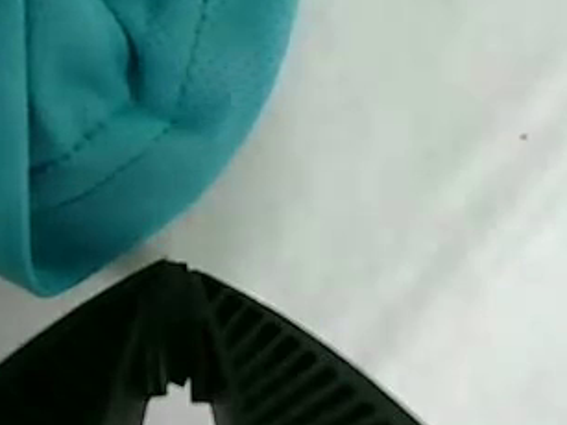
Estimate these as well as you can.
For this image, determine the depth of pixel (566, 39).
0.117 metres.
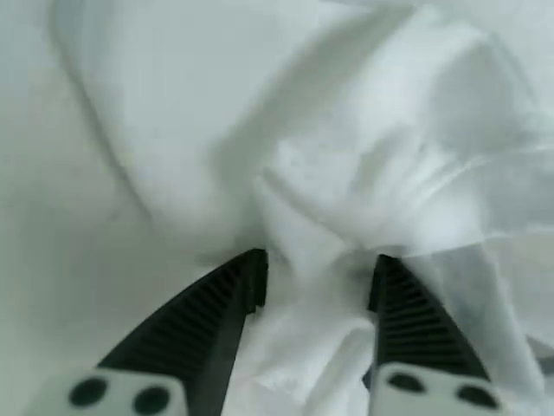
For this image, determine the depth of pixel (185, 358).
0.097 metres.
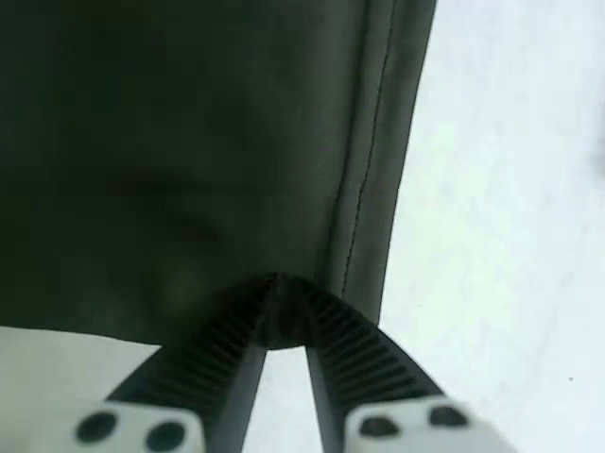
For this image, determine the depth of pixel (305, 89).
0.132 metres.
